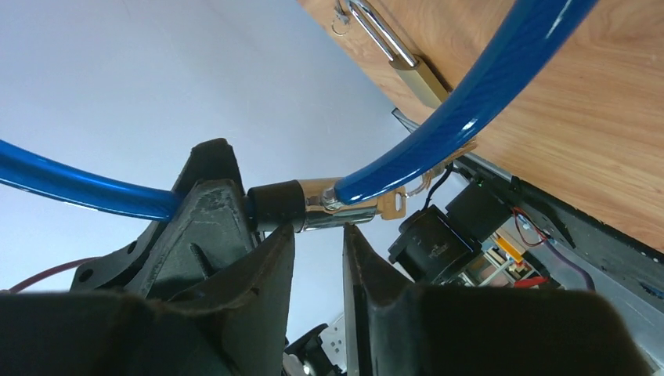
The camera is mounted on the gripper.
Input: The spot at pixel <402, 27>: more than 300 millimeters from the lens or not?
Output: no
Input: Is the distance from the camera to the spot at pixel <540, 15> smaller than the distance from the camera to the spot at pixel <145, 266>?
Output: yes
Input: Does the spot at pixel <309, 182> appear closer to the camera than the spot at pixel <395, 123> in this picture?
Output: yes
Input: Measure how much further back the spot at pixel <106, 247> is relative to the spot at pixel <82, 44>.
Output: 148 millimeters
